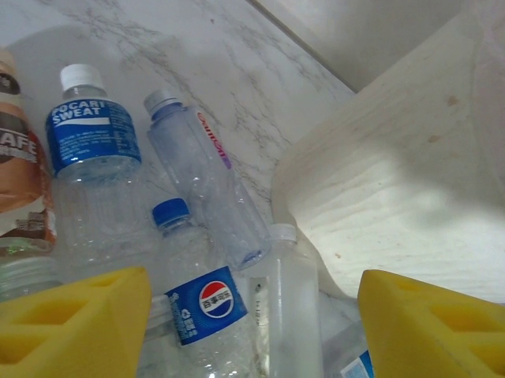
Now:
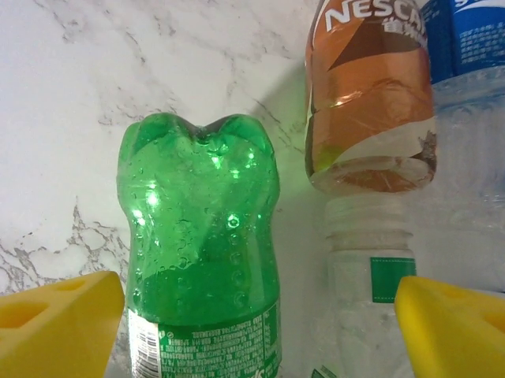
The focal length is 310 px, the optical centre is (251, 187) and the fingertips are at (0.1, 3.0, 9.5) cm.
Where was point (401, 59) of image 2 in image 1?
out of view
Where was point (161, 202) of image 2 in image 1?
out of view
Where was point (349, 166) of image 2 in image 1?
out of view
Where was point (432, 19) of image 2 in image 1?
[48, 130]
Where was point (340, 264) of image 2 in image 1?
out of view
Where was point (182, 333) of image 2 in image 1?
out of view
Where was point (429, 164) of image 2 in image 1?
[28, 236]
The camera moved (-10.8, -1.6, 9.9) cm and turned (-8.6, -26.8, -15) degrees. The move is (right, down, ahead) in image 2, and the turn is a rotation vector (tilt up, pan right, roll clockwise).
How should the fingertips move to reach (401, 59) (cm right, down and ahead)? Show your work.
Match in image 1: out of view, so can't triangulate
Estimated depth ~ 12.3 cm
Right of the camera = (x - centre x) * depth / focal length = (401 - 251) * 12.3 / 310 = 6.0 cm
Down from the camera = (y - centre y) * depth / focal length = (59 - 187) * 12.3 / 310 = -5.1 cm
Offset = (right, down, depth) - fingertips = (6.0, -5.1, 12.3) - (0.1, 3.0, 9.5) = (5.9, -8.1, 2.8) cm
Between the fingers? no
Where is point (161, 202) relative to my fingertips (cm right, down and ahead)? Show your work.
Match in image 1: out of view, so can't triangulate
Estimated depth ~ 8.9 cm
Right of the camera = (x - centre x) * depth / focal length = (161 - 251) * 8.9 / 310 = -2.6 cm
Down from the camera = (y - centre y) * depth / focal length = (202 - 187) * 8.9 / 310 = 0.4 cm
Offset = (right, down, depth) - fingertips = (-2.6, 0.4, 8.9) - (0.1, 3.0, 9.5) = (-2.7, -2.6, -0.6) cm
Between the fingers? no
